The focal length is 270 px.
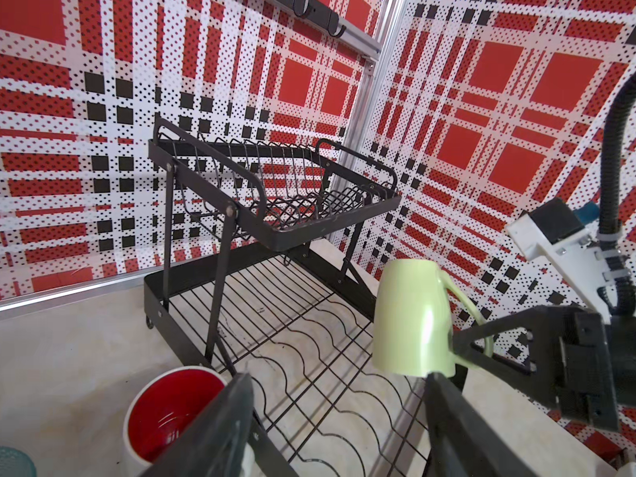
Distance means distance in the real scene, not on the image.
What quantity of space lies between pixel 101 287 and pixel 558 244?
584mm

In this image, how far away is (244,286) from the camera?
512 millimetres

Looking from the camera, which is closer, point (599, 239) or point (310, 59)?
point (599, 239)

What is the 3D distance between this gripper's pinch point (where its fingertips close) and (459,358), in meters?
0.203

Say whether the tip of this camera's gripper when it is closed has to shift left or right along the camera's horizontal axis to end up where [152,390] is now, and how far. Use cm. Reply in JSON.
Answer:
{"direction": "left", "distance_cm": 16.0}

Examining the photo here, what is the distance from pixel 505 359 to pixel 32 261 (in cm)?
60.7

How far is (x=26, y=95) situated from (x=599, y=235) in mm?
585

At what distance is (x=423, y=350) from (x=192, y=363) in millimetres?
267

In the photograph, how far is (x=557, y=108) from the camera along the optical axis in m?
0.422

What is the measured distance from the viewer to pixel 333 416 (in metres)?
0.355

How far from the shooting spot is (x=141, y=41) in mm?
363

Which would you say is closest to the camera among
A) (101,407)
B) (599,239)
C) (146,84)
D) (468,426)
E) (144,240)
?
(468,426)

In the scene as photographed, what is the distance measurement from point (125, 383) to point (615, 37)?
2.641 ft

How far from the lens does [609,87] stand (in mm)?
377

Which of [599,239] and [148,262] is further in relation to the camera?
[148,262]

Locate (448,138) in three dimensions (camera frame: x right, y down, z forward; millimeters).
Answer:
(281, -200, 555)

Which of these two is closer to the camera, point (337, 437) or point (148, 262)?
point (337, 437)

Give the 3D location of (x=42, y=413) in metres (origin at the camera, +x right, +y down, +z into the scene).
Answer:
(-0.278, 0.166, 0.294)

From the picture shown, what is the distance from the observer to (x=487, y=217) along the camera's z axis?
0.527m

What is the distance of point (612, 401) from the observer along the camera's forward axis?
153 millimetres

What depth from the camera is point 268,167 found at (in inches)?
23.56

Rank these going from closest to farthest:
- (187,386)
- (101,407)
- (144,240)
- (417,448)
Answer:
(187,386), (101,407), (417,448), (144,240)

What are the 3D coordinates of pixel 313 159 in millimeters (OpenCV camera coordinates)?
(-6, -135, 492)

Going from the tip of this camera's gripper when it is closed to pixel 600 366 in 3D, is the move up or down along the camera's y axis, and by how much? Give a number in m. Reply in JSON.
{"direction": "down", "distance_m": 0.028}

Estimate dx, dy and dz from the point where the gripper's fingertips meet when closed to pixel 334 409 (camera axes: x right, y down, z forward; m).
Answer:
(0.017, 0.167, 0.268)

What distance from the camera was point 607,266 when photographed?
0.188 metres

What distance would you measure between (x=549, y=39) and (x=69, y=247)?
0.832 m
